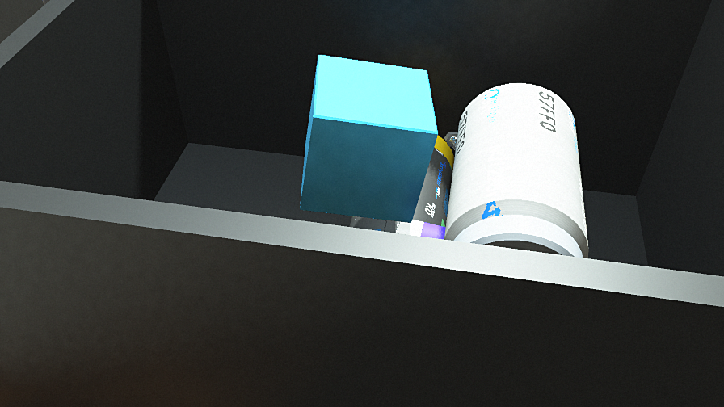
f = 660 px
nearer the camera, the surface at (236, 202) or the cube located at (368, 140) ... the cube located at (368, 140)
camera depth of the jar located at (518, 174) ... 28.7 centimeters
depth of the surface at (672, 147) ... 42.4 centimeters
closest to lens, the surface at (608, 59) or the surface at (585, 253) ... the surface at (585, 253)
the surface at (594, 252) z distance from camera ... 45.2 centimeters
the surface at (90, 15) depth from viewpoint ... 37.9 centimeters
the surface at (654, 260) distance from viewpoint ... 43.0 centimeters
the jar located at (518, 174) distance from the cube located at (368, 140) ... 7.3 centimeters
